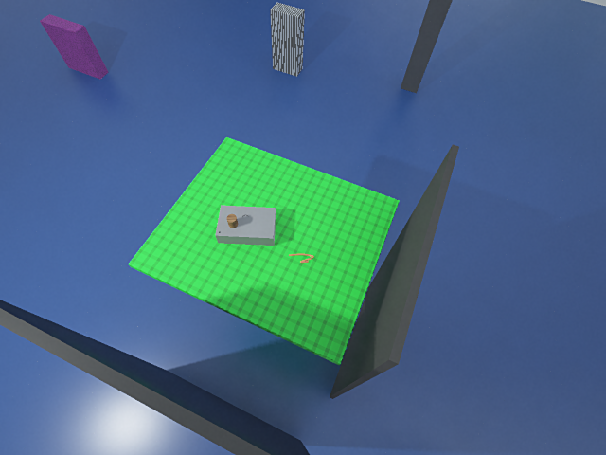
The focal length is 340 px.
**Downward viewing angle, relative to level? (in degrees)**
60°

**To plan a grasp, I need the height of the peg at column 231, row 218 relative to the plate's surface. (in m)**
0.038 m

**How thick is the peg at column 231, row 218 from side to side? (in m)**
0.031 m

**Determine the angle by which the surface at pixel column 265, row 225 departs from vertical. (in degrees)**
90°

